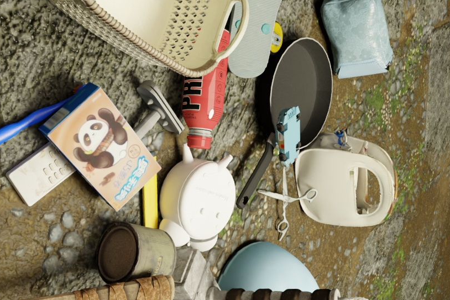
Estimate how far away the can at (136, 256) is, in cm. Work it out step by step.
Opposite edges: (97, 252), (176, 252)
Physical size: about 11.3 cm
Size in the image = 176 - 97 = 79 px
Focal length: about 510 px
Depth = focal length * physical size / size in the image = 510 * 11.3 / 79 = 72.9 cm
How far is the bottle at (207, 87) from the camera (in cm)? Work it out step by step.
Opposite edges: (222, 34), (209, 149)
Physical size: about 17.2 cm
Size in the image = sqrt((222 - 209)^2 + (149 - 34)^2) = 116 px
Depth = focal length * physical size / size in the image = 510 * 17.2 / 116 = 75.6 cm
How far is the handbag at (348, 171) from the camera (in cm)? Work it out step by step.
Opposite edges: (295, 178), (396, 178)
Physical size: about 20.4 cm
Size in the image = 396 - 295 = 101 px
Depth = focal length * physical size / size in the image = 510 * 20.4 / 101 = 103.0 cm
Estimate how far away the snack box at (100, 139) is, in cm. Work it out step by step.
Opposite edges: (65, 104), (142, 187)
Physical size: about 14.5 cm
Size in the image = sqrt((142 - 65)^2 + (187 - 104)^2) = 113 px
Depth = focal length * physical size / size in the image = 510 * 14.5 / 113 = 65.4 cm
